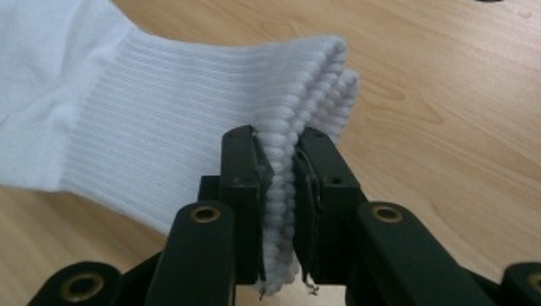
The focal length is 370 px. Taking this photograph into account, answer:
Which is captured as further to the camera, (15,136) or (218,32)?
(218,32)

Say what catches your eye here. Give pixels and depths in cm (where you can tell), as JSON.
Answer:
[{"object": "sock", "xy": [29, 102]}, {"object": "ribbed cuff", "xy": [288, 153], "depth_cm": 9.5}]

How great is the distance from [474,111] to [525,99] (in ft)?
0.109

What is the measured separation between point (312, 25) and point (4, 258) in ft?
0.749

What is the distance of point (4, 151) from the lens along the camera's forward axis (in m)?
0.135

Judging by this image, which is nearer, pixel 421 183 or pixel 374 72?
pixel 421 183

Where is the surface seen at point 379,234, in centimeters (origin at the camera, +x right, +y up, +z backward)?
(1.9, -1.4, -6.7)

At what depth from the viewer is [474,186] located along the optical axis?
0.204 meters

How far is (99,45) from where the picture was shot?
15.9 cm

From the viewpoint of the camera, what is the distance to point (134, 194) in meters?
0.122

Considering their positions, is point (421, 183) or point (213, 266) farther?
point (421, 183)

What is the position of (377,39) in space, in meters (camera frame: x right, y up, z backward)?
(0.071, 0.076, -0.245)

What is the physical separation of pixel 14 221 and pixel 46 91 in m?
0.080

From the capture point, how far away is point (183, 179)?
11.8 centimetres

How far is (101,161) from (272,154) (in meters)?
0.071

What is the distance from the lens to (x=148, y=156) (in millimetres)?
126

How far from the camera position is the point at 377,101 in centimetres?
22.4

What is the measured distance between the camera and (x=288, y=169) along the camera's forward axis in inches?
3.74
